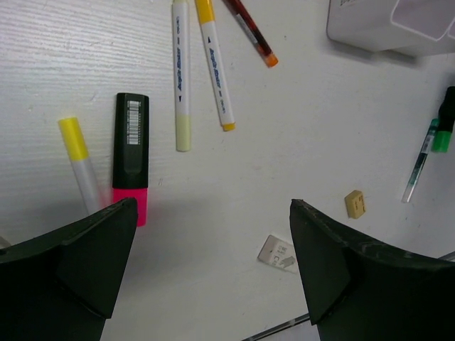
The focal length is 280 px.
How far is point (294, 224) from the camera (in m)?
0.137
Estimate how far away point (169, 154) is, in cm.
24.3
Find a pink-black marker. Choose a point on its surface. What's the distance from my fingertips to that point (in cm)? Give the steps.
Where the fingertips would meet: pixel (212, 204), depth ≈ 14.9 cm
Pink-black marker: pixel (131, 160), depth ≈ 21.3 cm
Forward = object depth - fingertip depth = 21.3 - 14.9 = 6.4 cm
Right of the fingertips ≈ -6.4 cm
Down from the fingertips ≈ -2.7 cm
Straight-line distance = √(forward² + right² + down²) = √(6.4² + (-6.4)² + (-2.7)²) = 9.4 cm
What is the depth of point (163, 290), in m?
0.266
